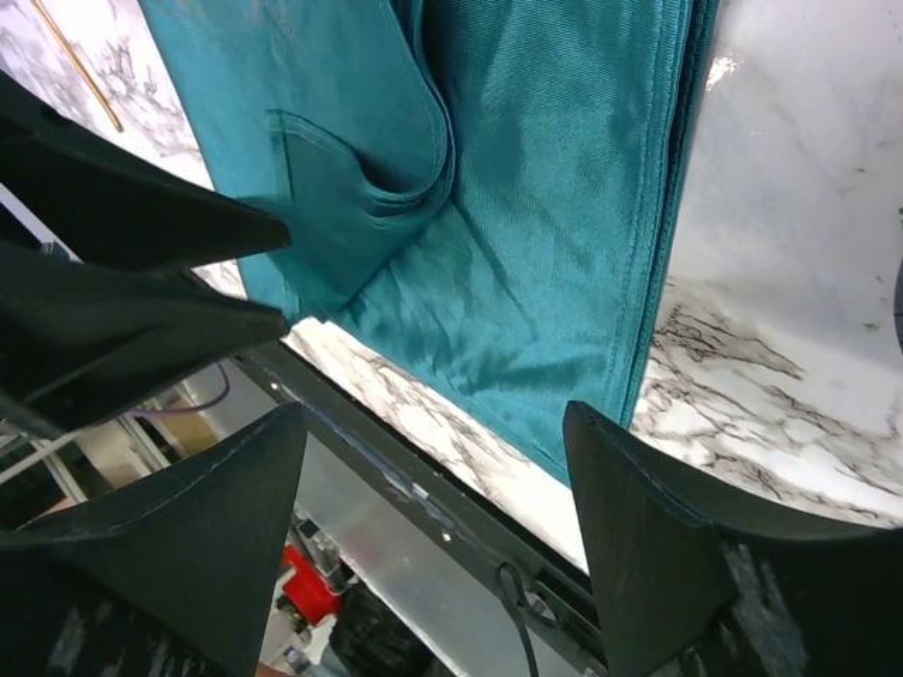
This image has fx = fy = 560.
Estimate the left/right move needed to align the gripper with the cloth located at (x=550, y=213). (in mm) Number only. Count right as positive.
Answer: +38
i need the depth for the cloth located at (x=550, y=213)
(in mm) Number only.
Answer: 181
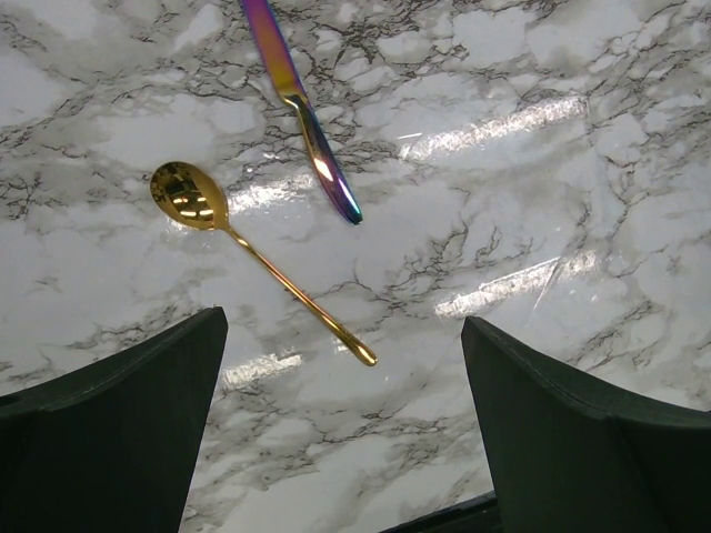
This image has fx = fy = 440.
Estimate the left/right move needed to align the gripper with the gold spoon located at (x=257, y=259). (in mm) Number only. Count right as positive.
Answer: -69
i need the depth for the iridescent purple-rainbow utensil located at (x=306, y=123)
(in mm) Number only.
Answer: 313
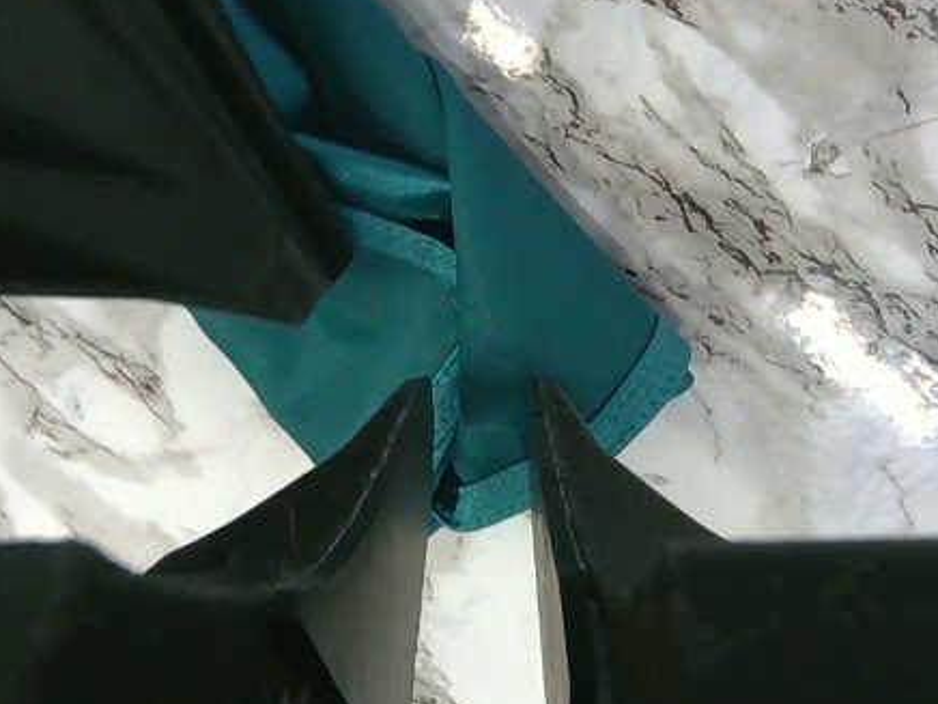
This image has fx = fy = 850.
Estimate the left/right move needed to align the gripper with the napkin located at (x=530, y=287). (in mm) Number only. Use signs: + is right.
Answer: +9
i need the depth for the napkin located at (x=530, y=287)
(in mm) Number only.
Answer: 153
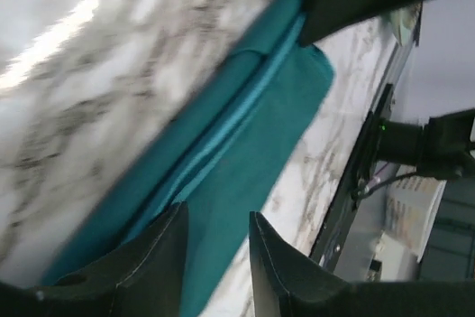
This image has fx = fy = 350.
Estimate the left/right move needed to align the gripper with the napkin located at (x=247, y=143). (in mm) Number only. Use signs: + is right.
Answer: +15
i need the depth for the napkin located at (x=247, y=143)
(in mm) Number only.
Answer: 191
